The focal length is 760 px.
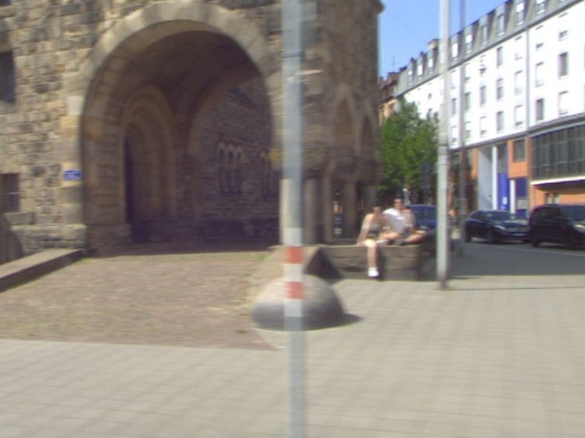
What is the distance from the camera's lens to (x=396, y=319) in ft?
34.3

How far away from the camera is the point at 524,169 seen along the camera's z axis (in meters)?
67.1

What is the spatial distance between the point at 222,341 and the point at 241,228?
2234 centimetres

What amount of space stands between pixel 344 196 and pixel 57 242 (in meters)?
6.74

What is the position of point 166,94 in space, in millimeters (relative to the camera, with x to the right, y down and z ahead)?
(-3429, -3242, 20409)

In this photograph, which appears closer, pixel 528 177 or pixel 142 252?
pixel 142 252

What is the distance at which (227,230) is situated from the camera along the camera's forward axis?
97.9 ft

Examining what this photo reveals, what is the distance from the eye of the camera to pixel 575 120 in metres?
56.6

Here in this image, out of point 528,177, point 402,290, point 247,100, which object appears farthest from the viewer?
point 528,177

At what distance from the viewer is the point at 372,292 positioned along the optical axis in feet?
42.8

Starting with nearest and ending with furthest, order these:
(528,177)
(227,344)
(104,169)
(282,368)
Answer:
(282,368)
(227,344)
(104,169)
(528,177)

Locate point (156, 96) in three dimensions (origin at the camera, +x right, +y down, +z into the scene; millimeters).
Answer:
(-3649, -3165, 20202)

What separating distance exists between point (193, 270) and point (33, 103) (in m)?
5.56

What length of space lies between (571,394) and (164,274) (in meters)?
8.98

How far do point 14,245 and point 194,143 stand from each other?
283 inches

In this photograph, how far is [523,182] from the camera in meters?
71.0

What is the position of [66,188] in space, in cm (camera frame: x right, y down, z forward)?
(-503, -67, 1645)

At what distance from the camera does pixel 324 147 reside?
14919 mm

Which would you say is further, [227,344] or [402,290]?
[402,290]

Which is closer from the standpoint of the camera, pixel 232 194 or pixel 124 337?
pixel 124 337

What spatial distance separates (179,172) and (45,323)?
11.2m

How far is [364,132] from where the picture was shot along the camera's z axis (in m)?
20.4

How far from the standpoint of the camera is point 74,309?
1177 centimetres
